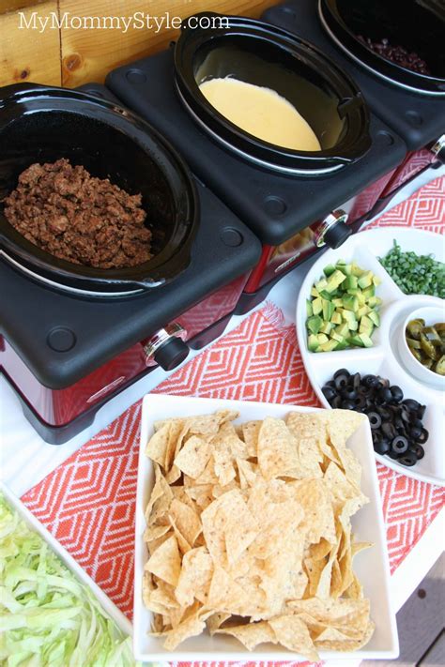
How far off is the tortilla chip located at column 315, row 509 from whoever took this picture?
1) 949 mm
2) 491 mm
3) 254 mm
1
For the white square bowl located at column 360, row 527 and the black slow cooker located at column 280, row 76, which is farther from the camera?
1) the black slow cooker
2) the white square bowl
1
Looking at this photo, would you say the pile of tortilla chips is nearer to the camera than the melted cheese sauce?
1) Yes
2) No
1
